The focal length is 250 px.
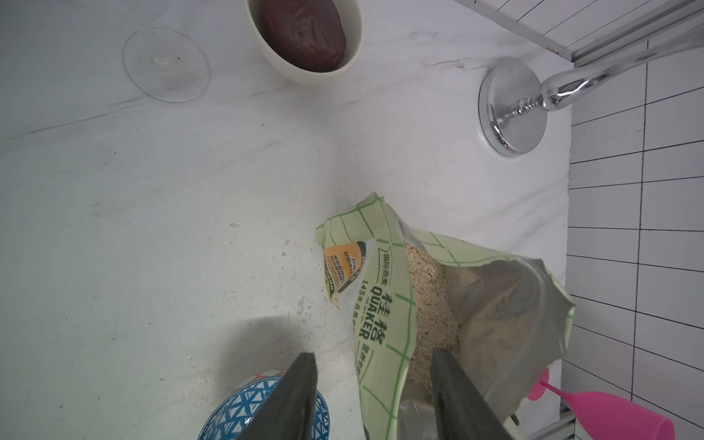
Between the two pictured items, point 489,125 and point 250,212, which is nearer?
point 250,212

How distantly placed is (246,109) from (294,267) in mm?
175

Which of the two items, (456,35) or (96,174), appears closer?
(96,174)

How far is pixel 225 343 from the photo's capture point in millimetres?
267

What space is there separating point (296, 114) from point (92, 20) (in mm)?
182

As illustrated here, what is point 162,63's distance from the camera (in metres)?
0.238

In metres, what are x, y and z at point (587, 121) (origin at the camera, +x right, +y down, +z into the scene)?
(0.463, -0.191, 0.508)

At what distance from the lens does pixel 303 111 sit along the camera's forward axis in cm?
29.2

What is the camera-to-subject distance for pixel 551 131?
47.8 centimetres

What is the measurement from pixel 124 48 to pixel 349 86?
8.71 inches

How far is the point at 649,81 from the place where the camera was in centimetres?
43.7

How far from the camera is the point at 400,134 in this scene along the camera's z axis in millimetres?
347

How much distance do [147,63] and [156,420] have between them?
324 mm

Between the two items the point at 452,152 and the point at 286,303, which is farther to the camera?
the point at 452,152

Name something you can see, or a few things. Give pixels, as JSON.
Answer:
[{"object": "oats", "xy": [426, 305]}]

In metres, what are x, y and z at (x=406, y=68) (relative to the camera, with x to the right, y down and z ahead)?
(0.062, -0.200, 0.348)

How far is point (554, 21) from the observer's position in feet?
1.431

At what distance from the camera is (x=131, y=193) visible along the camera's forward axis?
23.2 cm
